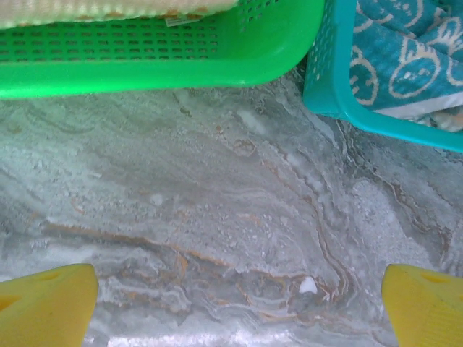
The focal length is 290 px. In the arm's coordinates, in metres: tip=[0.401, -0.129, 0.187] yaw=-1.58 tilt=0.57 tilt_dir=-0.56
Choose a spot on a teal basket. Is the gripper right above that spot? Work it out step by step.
Teal basket: pixel (336, 103)
Where the gripper would land: (179, 218)
Error right in the image ≈ 0.087 m
Error up in the image ≈ 0.083 m
Image right, in the arm's axes = (cos(yaw), sin(yaw)) = (cos(-1.58), sin(-1.58)) = (-0.009, -1.000)
Image up, in the arm's axes = (-sin(yaw), cos(yaw)) = (1.000, -0.009)
Move = error right × image right + error up × image up = 0.087 × (-0.009, -1.000) + 0.083 × (1.000, -0.009) = (0.082, -0.088) m
Goal = tip + move = (0.401, -0.129) + (0.082, -0.088) = (0.483, -0.217) m
Length of the move = √(0.082² + (-0.088)²) = 0.120 m
Lined up (within 0.02 m)? 0.120 ≥ 0.02, so no
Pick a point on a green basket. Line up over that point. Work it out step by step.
Green basket: pixel (65, 47)
Where the gripper would land: (179, 218)
Error right in the image ≈ -0.091 m
Error up in the image ≈ 0.140 m
Image right, in the arm's axes = (cos(yaw), sin(yaw)) = (cos(-1.58), sin(-1.58)) = (-0.009, -1.000)
Image up, in the arm's axes = (-sin(yaw), cos(yaw)) = (1.000, -0.009)
Move = error right × image right + error up × image up = -0.091 × (-0.009, -1.000) + 0.140 × (1.000, -0.009) = (0.141, 0.090) m
Goal = tip + move = (0.401, -0.129) + (0.141, 0.090) = (0.542, -0.039) m
Length of the move = √(0.141² + 0.090²) = 0.167 m
Lined up to begin with (within 0.02 m)? 0.167 ≥ 0.02, so no
